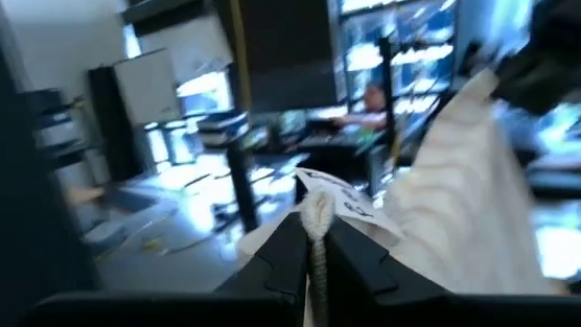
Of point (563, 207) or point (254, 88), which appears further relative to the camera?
point (254, 88)

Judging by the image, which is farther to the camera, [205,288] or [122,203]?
[122,203]

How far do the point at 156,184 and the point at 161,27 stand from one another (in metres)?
1.935

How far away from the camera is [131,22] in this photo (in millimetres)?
4181

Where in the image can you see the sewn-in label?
(348, 201)

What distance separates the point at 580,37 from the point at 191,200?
380.8cm

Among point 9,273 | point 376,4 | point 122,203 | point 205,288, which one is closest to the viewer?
point 9,273

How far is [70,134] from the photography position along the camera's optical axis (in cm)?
311.8

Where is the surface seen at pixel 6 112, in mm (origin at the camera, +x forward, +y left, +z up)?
(1147, 996, 180)

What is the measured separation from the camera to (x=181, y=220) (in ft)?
11.073

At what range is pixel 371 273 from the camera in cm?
6.6

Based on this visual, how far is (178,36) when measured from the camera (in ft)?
12.939

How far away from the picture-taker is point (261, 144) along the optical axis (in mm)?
2736

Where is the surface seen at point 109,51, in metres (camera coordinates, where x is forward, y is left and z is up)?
(4.077, 2.223, 1.369)

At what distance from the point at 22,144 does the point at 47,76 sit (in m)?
2.959

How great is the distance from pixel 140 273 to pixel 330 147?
5.754 feet

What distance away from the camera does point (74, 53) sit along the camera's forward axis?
147.20 inches

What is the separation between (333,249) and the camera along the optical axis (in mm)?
82
